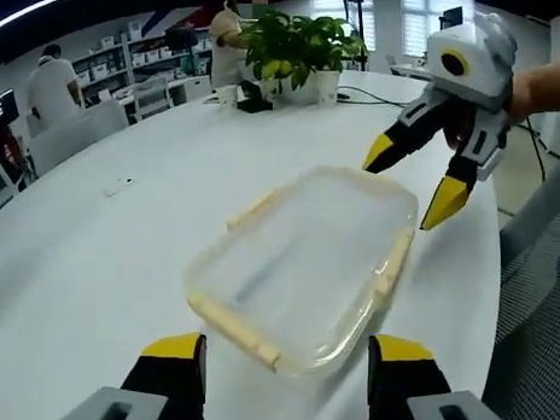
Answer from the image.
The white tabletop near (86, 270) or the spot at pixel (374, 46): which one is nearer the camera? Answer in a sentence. Comparing the white tabletop near (86, 270) with the spot at pixel (374, 46), the nearer to the camera is the white tabletop near (86, 270).
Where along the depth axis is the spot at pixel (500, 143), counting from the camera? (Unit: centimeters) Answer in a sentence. The spot at pixel (500, 143) appears at a camera distance of 14.2 cm.
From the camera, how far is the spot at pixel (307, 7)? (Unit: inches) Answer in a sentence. Along the camera's viewing axis, the spot at pixel (307, 7) is 187.6 in out.
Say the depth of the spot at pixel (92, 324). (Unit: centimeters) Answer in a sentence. The distance from the camera to the spot at pixel (92, 324) is 18.6 cm.
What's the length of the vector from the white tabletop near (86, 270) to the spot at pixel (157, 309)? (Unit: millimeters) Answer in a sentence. Measured in 3D, the distance from the white tabletop near (86, 270) to the spot at pixel (157, 309) is 140 mm.
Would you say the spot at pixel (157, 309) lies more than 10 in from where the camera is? No.
